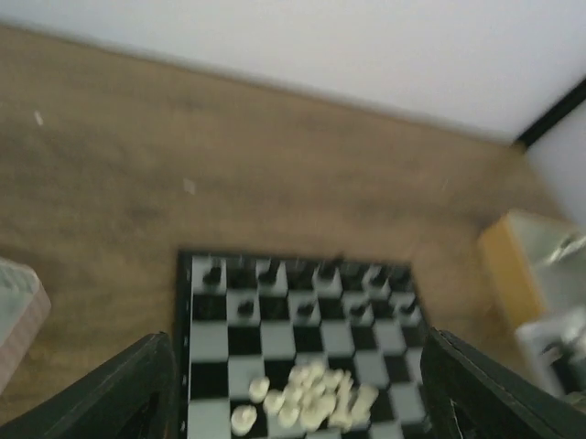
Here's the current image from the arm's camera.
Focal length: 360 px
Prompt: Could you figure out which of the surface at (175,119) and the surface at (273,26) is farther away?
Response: The surface at (273,26)

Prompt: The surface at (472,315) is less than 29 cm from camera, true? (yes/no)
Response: No

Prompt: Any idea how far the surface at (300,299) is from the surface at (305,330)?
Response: 3.2 cm

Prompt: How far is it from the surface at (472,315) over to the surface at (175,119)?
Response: 46.8 cm

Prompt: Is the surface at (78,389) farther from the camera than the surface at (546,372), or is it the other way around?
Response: The surface at (546,372)

